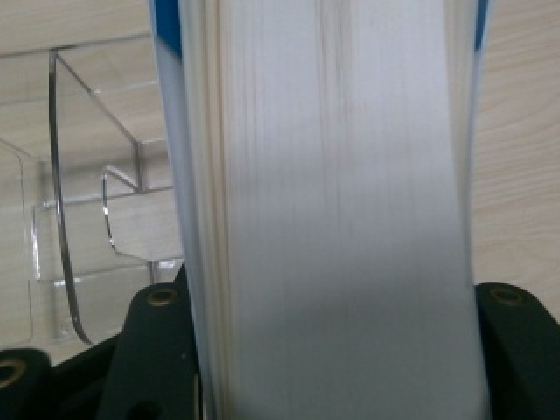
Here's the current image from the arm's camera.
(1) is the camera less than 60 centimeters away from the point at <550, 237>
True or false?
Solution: True
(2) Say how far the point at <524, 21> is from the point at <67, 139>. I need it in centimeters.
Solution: 38 centimeters
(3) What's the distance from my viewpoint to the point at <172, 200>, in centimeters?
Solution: 29 centimeters
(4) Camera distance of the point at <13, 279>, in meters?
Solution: 0.28 meters
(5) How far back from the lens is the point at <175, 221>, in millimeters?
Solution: 290 millimeters
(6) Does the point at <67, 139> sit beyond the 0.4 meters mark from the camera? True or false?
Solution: False
